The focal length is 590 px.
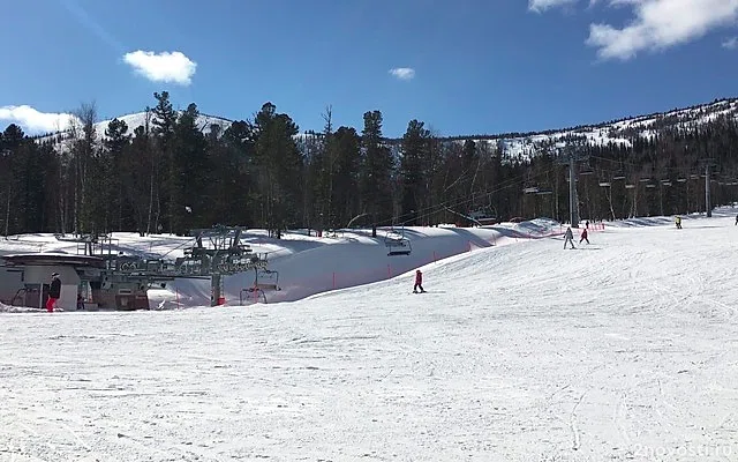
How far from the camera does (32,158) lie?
6650cm

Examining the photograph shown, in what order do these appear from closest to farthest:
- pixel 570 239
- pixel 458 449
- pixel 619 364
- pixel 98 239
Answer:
pixel 458 449 < pixel 619 364 < pixel 570 239 < pixel 98 239

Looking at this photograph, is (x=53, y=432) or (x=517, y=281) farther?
(x=517, y=281)

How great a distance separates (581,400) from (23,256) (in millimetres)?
29693

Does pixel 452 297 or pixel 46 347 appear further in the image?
pixel 452 297

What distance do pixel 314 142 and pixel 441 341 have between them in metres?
60.5

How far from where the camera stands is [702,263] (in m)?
26.7

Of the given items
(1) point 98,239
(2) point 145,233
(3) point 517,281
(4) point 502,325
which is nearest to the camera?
(4) point 502,325

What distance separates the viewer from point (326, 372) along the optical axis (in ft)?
33.3

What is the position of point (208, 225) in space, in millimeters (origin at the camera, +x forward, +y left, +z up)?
(49938, 13646, 440)

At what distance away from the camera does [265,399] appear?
320 inches

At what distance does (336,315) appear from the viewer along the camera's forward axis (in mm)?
18047

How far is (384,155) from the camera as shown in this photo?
5575 cm

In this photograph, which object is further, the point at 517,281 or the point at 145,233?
the point at 145,233

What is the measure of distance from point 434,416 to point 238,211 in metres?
50.1

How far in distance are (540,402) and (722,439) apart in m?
2.28

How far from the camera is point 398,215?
216ft

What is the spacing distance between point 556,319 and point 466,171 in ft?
177

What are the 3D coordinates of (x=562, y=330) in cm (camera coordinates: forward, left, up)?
(1505, -494, -255)

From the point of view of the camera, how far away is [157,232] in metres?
52.8

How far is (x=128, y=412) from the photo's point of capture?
23.8ft

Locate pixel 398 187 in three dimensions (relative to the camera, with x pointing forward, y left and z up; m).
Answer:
(61.88, -3.09, 4.55)

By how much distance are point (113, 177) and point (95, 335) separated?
4570cm
